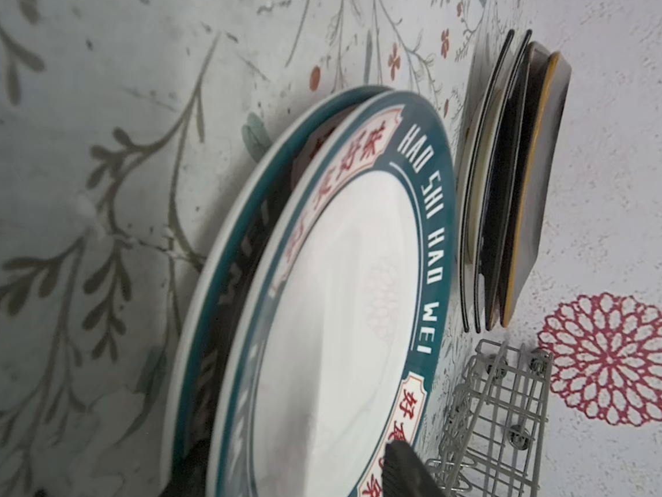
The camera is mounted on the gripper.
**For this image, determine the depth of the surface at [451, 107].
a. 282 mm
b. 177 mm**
a

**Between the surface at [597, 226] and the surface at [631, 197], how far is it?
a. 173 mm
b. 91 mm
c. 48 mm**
c

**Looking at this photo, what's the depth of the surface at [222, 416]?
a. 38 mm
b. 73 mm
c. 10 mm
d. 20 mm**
b

